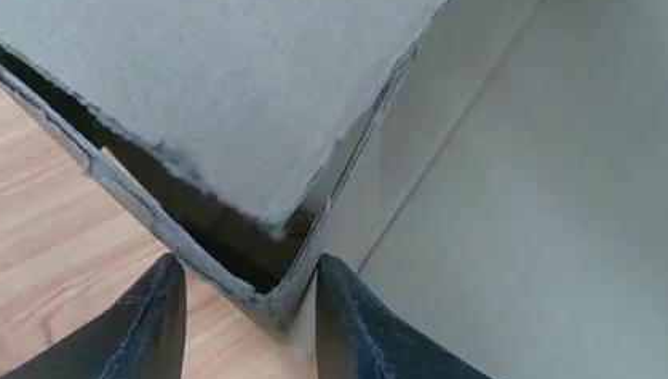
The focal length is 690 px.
Need the closer of point [531, 111] and point [182, 39] to the camera. Return JSON.
Answer: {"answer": "point [182, 39]"}
Distance of point [496, 72] from the lens? (in centimetres) Return JSON.
Answer: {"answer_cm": 30.7}
Distance of point [469, 167] relative to point [117, 232]? (in centimetres) Return JSON.
Answer: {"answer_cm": 14.7}
What's the z-distance of point [117, 232] from the camera? (in centimetres) Return JSON.
Answer: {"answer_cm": 27.1}
